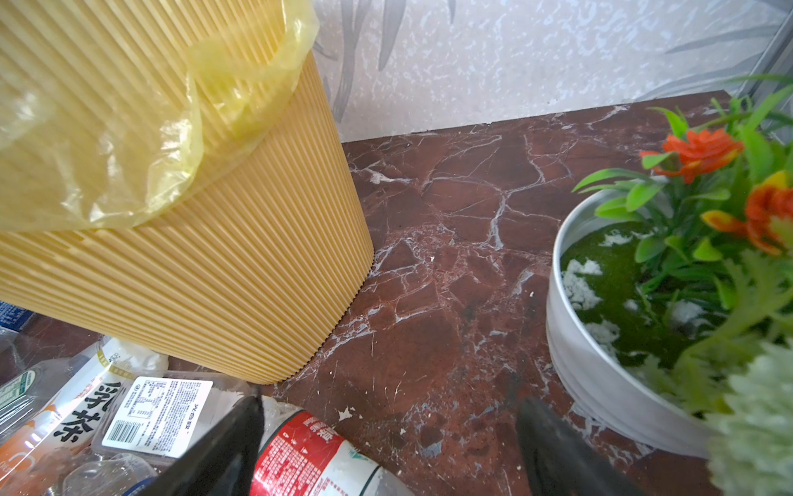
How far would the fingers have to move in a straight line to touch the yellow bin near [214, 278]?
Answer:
12.8 centimeters.
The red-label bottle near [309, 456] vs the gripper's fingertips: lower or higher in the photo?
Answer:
Lower.
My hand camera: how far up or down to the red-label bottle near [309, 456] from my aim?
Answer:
Down 9.5 centimeters.
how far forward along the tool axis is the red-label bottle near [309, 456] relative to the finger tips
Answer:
3.9 centimeters.
